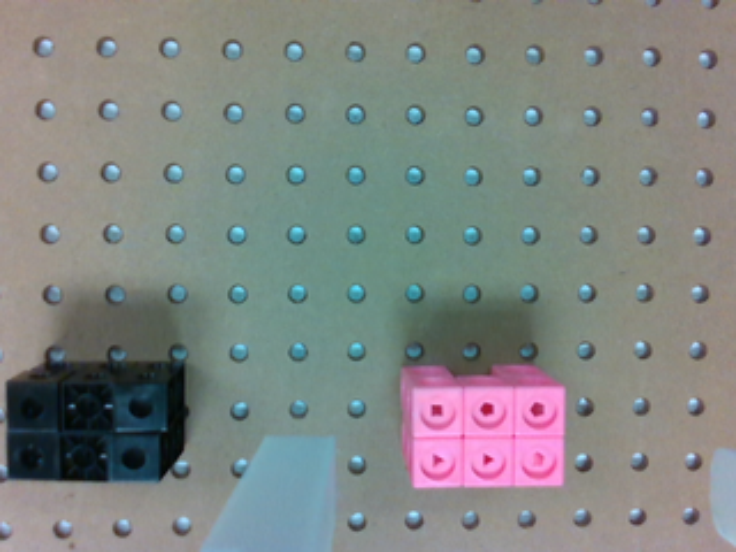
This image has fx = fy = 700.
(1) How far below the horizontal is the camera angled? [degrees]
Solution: 84
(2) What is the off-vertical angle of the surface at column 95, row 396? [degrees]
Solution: 86
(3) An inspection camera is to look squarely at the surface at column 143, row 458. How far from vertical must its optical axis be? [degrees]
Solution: 10
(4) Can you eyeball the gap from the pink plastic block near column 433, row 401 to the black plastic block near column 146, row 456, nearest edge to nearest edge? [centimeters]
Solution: 9
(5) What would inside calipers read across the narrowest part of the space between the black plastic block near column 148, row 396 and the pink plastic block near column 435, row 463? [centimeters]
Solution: 9
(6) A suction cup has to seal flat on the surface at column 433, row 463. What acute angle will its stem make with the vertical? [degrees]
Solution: 3
